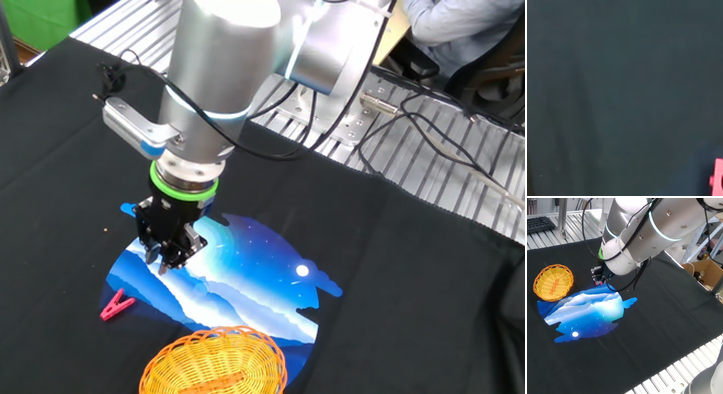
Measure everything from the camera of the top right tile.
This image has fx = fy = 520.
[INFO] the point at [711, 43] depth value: 33.2 cm
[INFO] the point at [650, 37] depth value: 34.1 cm
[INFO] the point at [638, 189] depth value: 30.7 cm
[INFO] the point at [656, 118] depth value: 32.1 cm
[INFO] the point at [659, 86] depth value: 32.8 cm
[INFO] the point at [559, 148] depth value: 32.5 cm
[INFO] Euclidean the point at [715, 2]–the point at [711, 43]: 3.0 cm
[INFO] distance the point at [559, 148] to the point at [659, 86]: 7.1 cm
